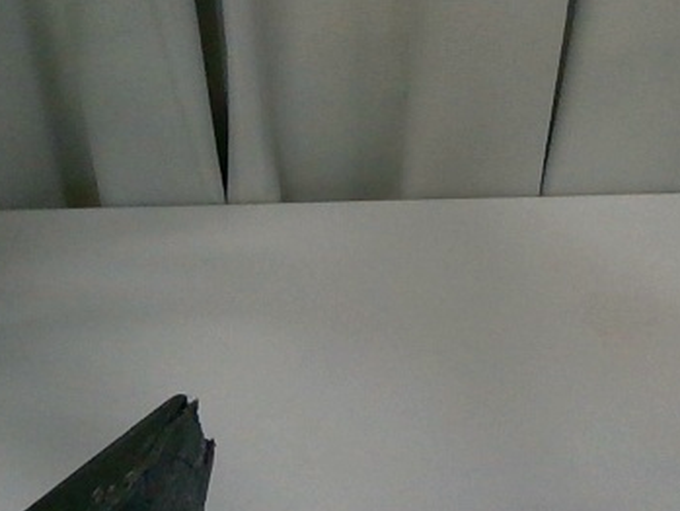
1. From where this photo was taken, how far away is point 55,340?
roughly 41.9 centimetres
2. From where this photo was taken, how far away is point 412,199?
roughly 53.3 centimetres
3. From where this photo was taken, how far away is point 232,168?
roughly 51.3 centimetres
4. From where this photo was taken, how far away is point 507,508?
roughly 31.4 centimetres
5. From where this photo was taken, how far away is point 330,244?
roughly 49.0 centimetres
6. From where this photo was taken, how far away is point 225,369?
roughly 39.5 centimetres
